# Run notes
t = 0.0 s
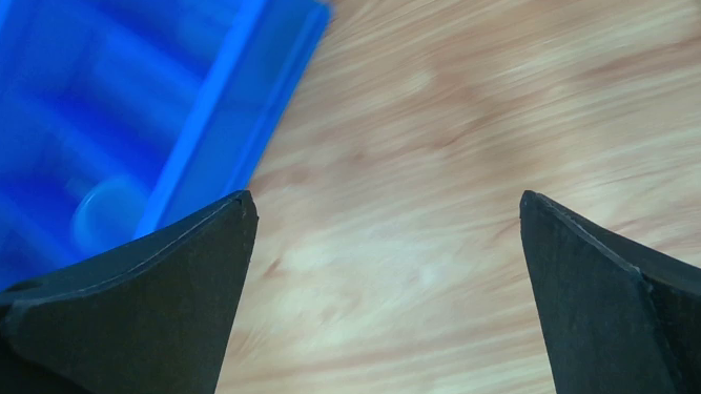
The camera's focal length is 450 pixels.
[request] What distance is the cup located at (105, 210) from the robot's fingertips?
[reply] about 272 millimeters
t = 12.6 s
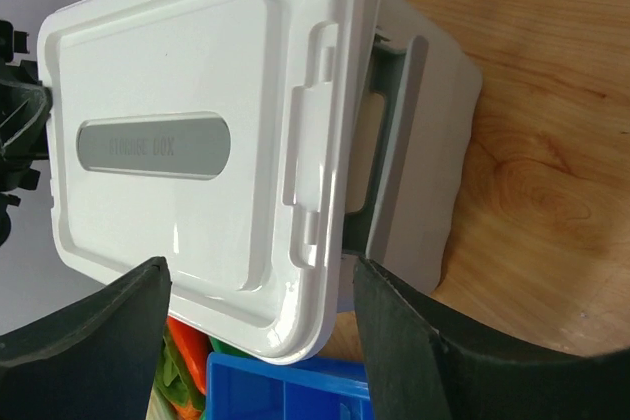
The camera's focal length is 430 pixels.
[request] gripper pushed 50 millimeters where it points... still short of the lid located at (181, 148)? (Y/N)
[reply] Y
